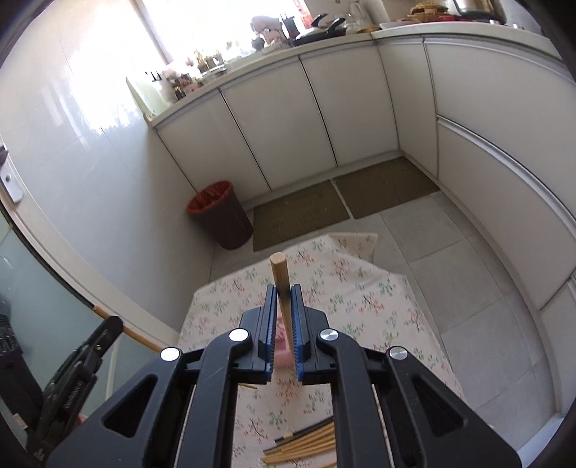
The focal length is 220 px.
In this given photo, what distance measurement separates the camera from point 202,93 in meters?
0.828

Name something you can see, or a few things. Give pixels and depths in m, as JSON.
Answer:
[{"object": "lighter wooden chopstick", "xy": [280, 274], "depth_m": 0.113}, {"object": "pink basket", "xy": [283, 351], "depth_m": 0.339}]

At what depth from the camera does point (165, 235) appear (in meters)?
0.850

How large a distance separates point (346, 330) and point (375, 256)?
473mm

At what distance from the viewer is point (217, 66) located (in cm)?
115.2

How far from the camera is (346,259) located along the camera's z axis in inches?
20.41

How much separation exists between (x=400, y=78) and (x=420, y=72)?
18.0 centimetres

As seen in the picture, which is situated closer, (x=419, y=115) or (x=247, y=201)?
(x=419, y=115)

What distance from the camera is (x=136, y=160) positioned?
0.755m

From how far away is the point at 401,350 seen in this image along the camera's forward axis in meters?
0.067

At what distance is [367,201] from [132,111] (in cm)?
124.3

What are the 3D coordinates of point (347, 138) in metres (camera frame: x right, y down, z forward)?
(0.338, -0.531, 1.061)

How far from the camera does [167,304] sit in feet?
2.406

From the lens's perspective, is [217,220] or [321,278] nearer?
[321,278]

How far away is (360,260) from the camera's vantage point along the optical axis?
50.8 centimetres

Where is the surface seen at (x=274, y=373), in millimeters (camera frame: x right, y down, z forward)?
(-20, 280, 400)

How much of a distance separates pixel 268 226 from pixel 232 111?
629 millimetres

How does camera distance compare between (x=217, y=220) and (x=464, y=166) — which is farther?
(x=217, y=220)
